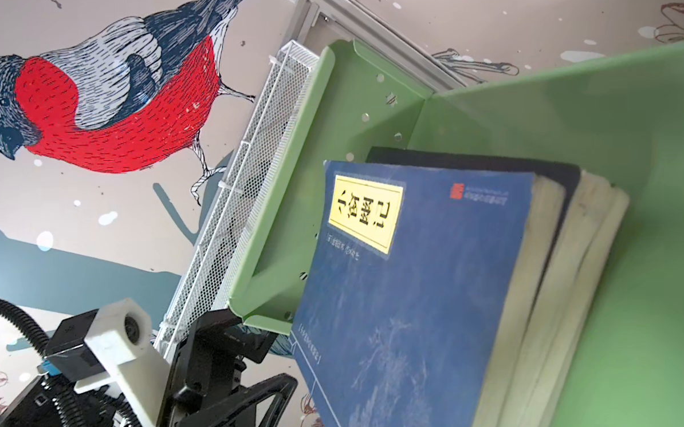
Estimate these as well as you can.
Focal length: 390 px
camera to point (509,376) distance pls
[meters] Just the number.
Answer: 0.110
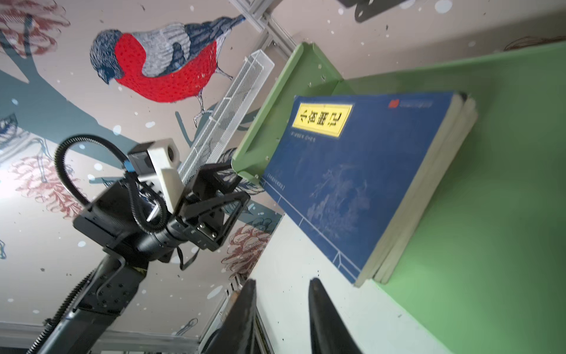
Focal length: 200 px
camera to point (176,313) distance pls
[meters] Just the number.
Answer: 0.718
